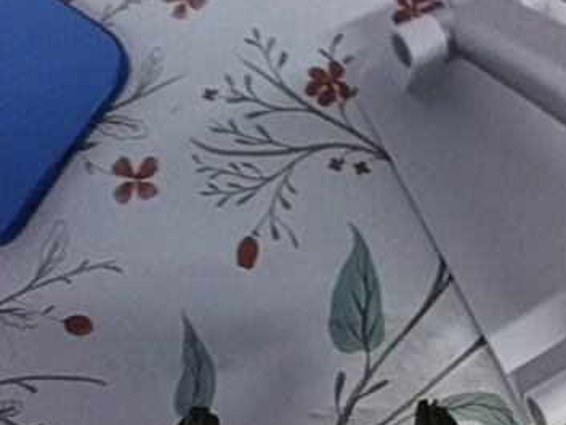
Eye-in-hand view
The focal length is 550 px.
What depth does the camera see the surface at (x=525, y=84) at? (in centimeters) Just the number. 10.2
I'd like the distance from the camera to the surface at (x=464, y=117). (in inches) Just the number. 5.5
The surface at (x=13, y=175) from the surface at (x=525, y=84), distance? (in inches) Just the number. 5.1
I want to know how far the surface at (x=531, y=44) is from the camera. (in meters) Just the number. 0.102
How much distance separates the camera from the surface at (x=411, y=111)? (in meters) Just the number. 0.141
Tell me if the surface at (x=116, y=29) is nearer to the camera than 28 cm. Yes
